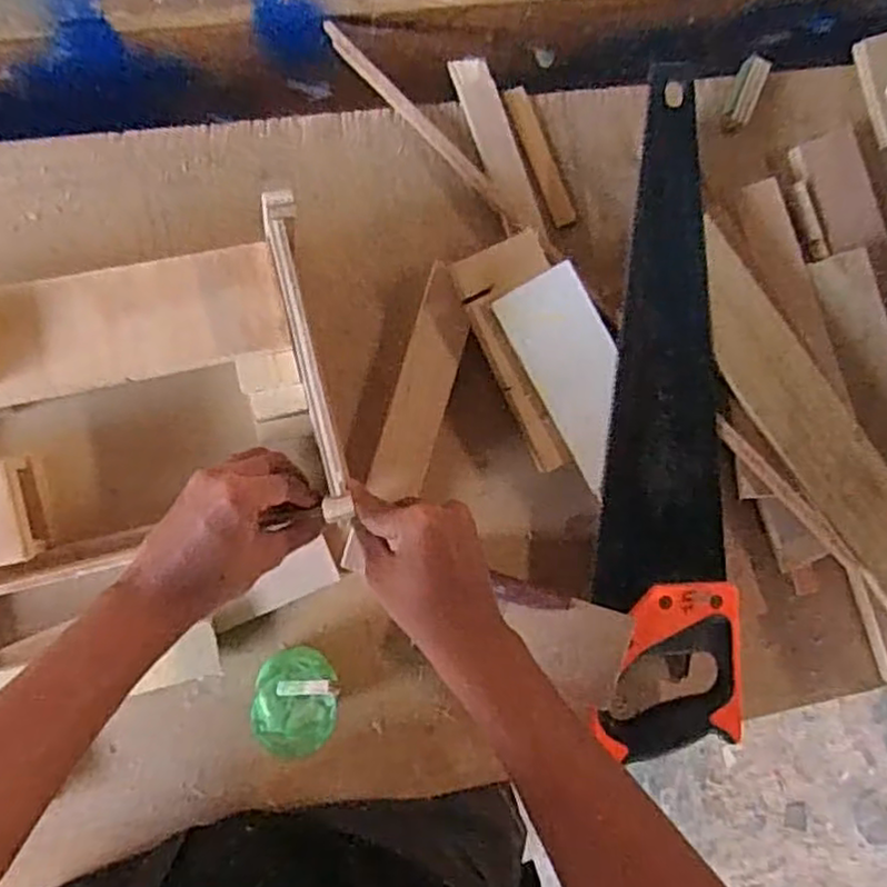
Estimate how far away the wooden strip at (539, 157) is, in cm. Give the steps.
Opposite edges: (512, 88), (568, 227)
Actual span: about 11.8 cm
Span in pixels = sqrt((568 - 512)^2 + (227 - 88)^2) = 150 px
Focal length: about 740 px
Depth = focal length * actual span / span in pixels = 740 * 11.8 / 150 = 58.2 cm
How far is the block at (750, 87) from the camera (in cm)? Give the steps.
Opposite edges: (759, 55), (729, 129)
Actual span: about 6.6 cm
Span in pixels = sqrt((759 - 729)^2 + (129 - 55)^2) = 80 px
Depth = focal length * actual span / span in pixels = 740 * 6.6 / 80 = 61.0 cm
